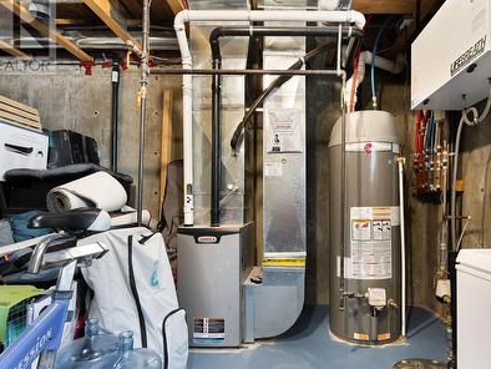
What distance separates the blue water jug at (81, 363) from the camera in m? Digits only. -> 1.51
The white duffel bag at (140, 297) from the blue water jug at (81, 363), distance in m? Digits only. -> 0.34
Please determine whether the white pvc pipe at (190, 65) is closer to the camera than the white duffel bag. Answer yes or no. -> No.
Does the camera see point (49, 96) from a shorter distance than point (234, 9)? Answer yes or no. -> No.
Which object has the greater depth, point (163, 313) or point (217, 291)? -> point (217, 291)
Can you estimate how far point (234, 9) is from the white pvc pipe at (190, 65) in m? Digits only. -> 0.47
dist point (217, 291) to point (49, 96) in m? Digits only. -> 2.37
